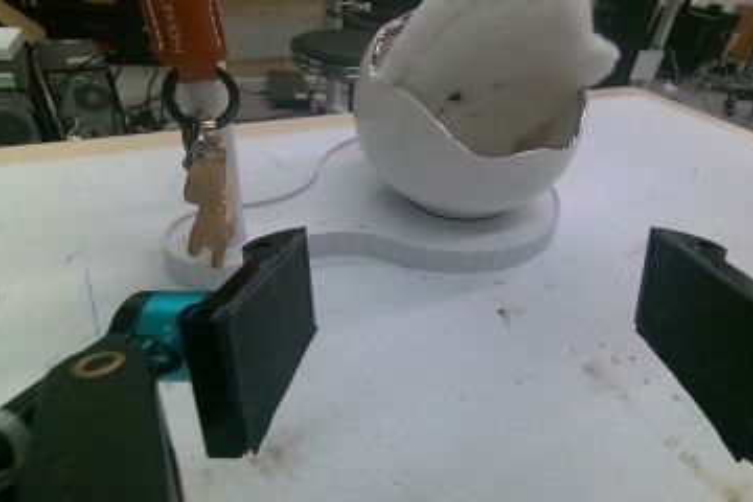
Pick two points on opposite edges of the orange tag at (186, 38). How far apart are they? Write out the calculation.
Real span ~ 2.7 cm
Endpoints: (151, 45), (223, 31)
Span in the image = sqrt((223 - 151)**2 + (45 - 31)**2) = 73 px
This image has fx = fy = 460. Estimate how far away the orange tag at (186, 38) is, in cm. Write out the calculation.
Distance = focal length * real span / span in the image = 460 * 2.7 / 73 = 17.0 cm
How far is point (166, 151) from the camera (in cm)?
32.9
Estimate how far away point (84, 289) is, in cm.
21.1
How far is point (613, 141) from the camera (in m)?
0.488
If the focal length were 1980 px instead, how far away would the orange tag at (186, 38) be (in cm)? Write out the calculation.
Distance = focal length * real span / span in the image = 1980 * 2.7 / 73 = 73.2 cm
